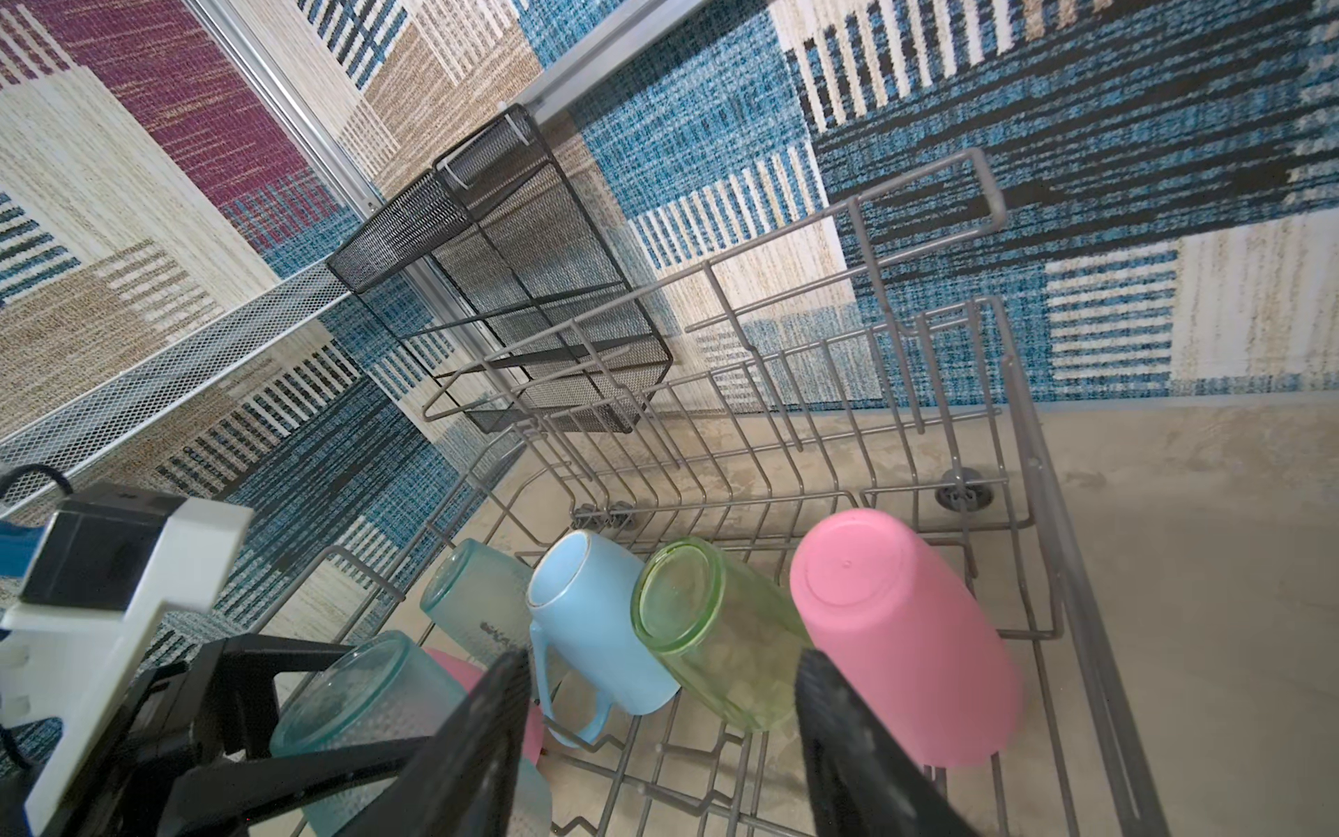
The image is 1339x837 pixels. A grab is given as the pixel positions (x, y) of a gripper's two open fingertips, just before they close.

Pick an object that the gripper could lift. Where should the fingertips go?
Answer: [[616, 543], [647, 505]]

